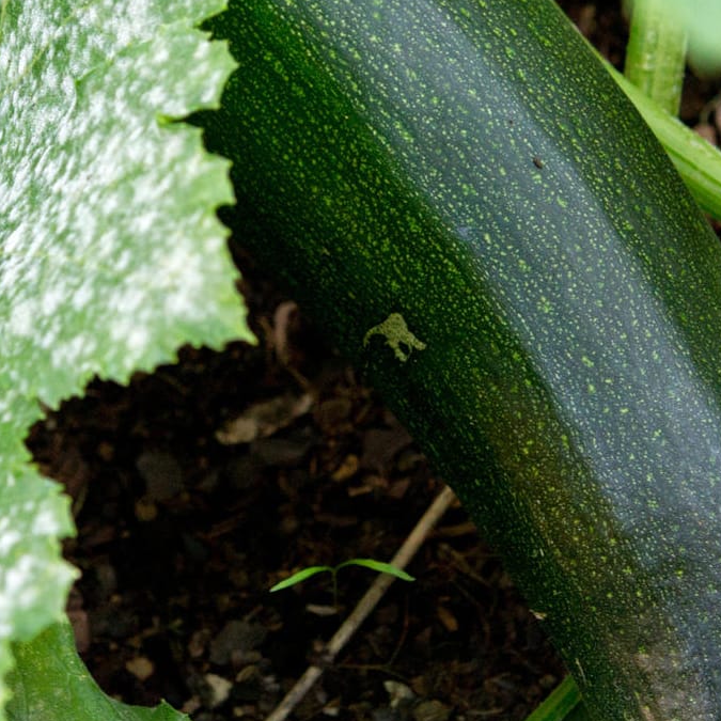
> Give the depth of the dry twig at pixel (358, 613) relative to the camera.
Approximately 74.0 centimeters.
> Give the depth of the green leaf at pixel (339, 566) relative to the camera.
Approximately 68.7 centimeters.
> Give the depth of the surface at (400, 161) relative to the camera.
Approximately 63.2 centimeters.
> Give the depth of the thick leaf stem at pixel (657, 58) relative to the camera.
Approximately 71.0 centimeters.
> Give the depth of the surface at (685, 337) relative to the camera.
Approximately 62.1 centimeters.
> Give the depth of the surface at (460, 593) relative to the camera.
Approximately 74.4 centimeters.
